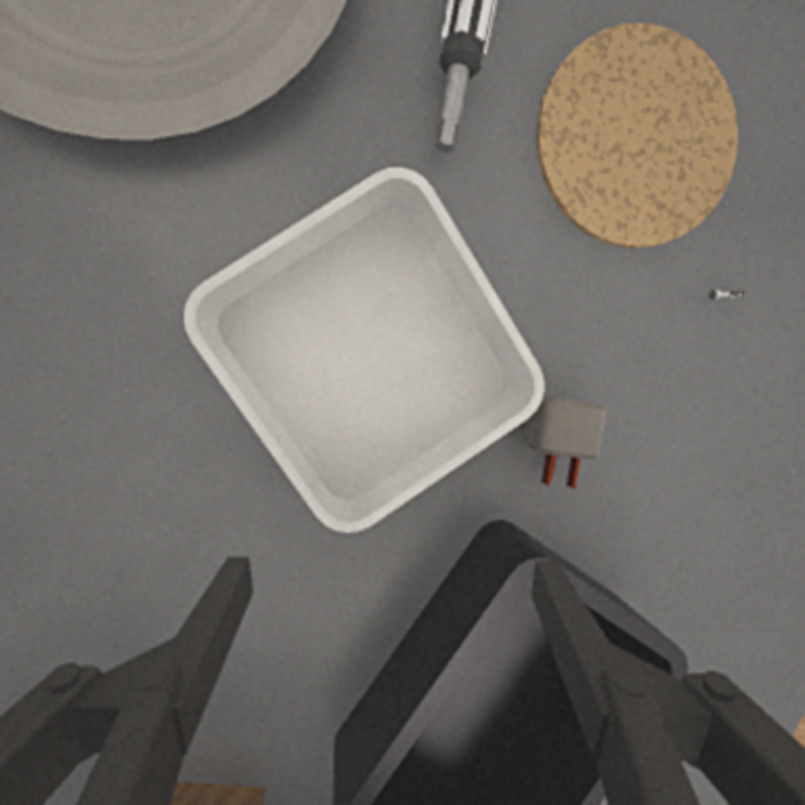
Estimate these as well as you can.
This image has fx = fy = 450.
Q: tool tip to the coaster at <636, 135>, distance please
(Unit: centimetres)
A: 23.3 cm
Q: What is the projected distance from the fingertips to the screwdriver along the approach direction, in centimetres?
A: 14.1 cm
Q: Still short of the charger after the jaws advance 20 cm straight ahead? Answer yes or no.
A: No
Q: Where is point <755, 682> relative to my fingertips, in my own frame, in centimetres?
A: Right 20.5 cm, down 15.8 cm and forward 9.9 cm
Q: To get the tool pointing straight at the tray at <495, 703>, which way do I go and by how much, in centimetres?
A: Right 5.3 cm and down 14.8 cm
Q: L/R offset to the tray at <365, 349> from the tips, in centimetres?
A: Left 1.3 cm
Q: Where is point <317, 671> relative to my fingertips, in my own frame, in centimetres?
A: Left 3.8 cm, down 12.4 cm and forward 7.6 cm
